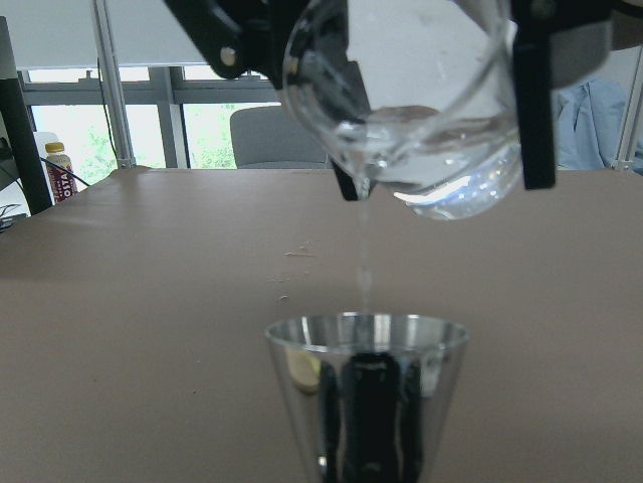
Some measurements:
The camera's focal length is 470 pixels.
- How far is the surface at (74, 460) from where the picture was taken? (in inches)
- roughly 13.3 in
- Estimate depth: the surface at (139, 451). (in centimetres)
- roughly 34.4 cm
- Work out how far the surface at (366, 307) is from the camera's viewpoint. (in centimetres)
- roughly 53.0 cm
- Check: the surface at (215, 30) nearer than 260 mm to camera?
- yes
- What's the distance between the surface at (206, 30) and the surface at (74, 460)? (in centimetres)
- roughly 33.3 cm
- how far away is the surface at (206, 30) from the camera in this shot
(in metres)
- roughly 0.128 m
